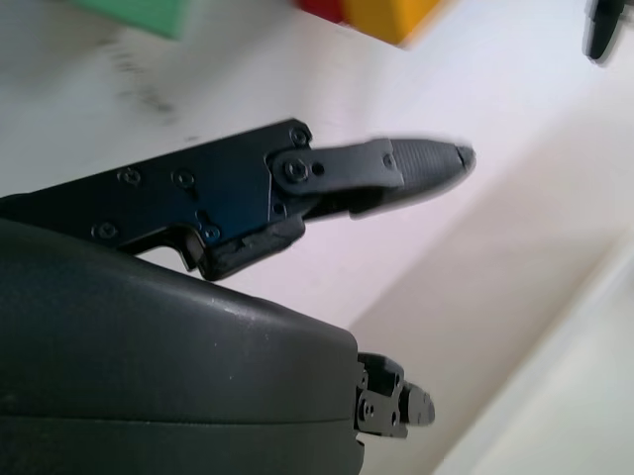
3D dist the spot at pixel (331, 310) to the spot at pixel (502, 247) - 51.2 centimetres
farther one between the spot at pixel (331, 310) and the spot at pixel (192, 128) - the spot at pixel (331, 310)
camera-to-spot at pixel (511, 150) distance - 72.0 centimetres
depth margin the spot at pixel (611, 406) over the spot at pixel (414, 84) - 31.2 centimetres
